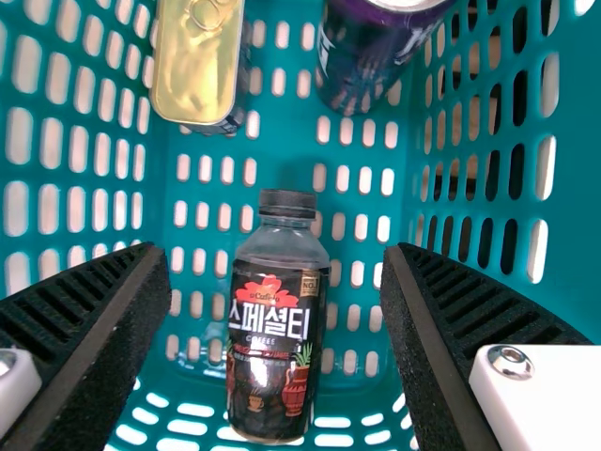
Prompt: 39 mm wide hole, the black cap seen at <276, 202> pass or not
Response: yes

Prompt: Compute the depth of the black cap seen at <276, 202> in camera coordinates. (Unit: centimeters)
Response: 23.9 cm, roughly.

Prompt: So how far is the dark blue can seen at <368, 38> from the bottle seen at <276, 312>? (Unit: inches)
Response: Looks like 6.2 in.

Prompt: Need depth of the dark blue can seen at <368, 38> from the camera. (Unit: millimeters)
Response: Somewhere near 157 mm.

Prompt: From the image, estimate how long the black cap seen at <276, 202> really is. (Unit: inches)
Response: I'd guess 1.5 in.

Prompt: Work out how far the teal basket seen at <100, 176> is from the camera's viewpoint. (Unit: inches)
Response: Somewhere near 8.9 in.

